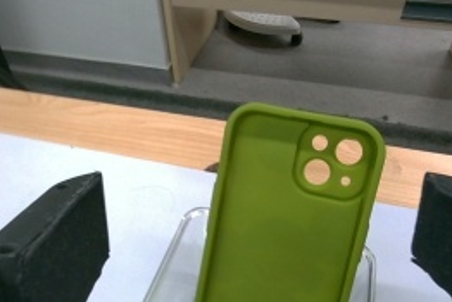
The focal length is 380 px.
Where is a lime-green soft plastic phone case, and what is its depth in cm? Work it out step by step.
Location: (302, 157)
Edges: (207, 233), (358, 262)
Apparent span = √((358 − 207)² + (262 − 233)²) = 154 px
Actual span ≈ 7.6 cm
Distance from the camera = focal length × actual span ÷ apparent span = 380 × 7.6 ÷ 154 = 18.8 cm
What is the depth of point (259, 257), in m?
0.196
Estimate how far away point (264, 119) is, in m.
0.188
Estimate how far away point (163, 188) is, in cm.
31.6
